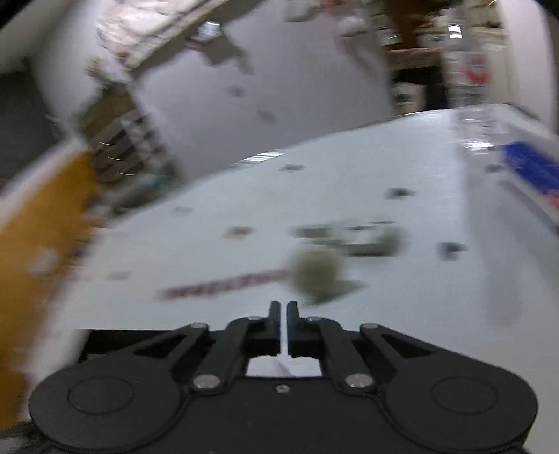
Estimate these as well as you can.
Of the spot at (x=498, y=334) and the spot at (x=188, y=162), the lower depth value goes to the spot at (x=498, y=334).
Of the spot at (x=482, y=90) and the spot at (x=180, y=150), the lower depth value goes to the spot at (x=482, y=90).
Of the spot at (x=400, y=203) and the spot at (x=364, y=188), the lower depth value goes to the spot at (x=400, y=203).
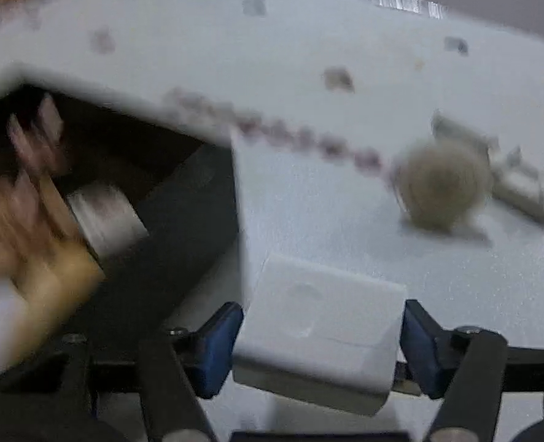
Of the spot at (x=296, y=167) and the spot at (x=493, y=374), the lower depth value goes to the spot at (x=493, y=374).
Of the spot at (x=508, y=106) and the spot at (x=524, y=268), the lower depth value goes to the spot at (x=524, y=268).
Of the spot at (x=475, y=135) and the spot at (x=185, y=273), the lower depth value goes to the spot at (x=185, y=273).
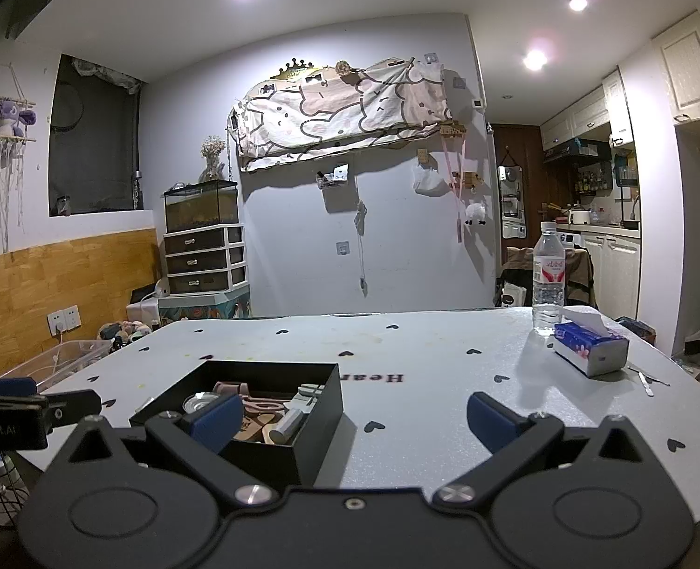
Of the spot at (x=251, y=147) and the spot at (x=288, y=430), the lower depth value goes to the spot at (x=288, y=430).
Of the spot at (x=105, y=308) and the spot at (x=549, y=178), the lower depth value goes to the spot at (x=105, y=308).
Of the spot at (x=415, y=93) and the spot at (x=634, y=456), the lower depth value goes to the spot at (x=634, y=456).
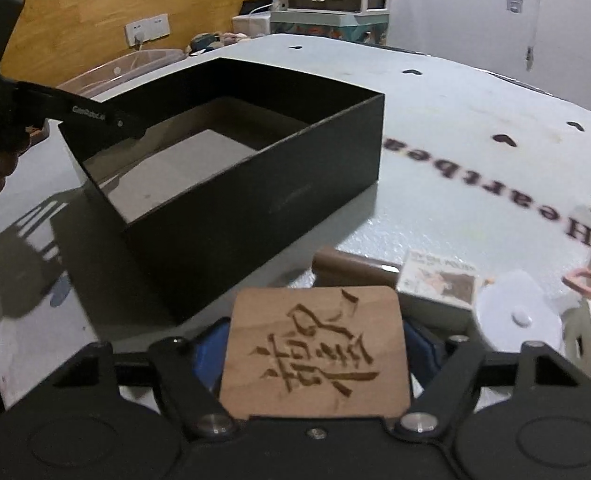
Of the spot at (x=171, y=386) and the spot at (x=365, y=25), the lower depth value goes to the spot at (x=171, y=386).
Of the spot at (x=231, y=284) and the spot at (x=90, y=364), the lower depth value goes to the spot at (x=90, y=364).
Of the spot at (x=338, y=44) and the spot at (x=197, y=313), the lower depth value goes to the spot at (x=197, y=313).
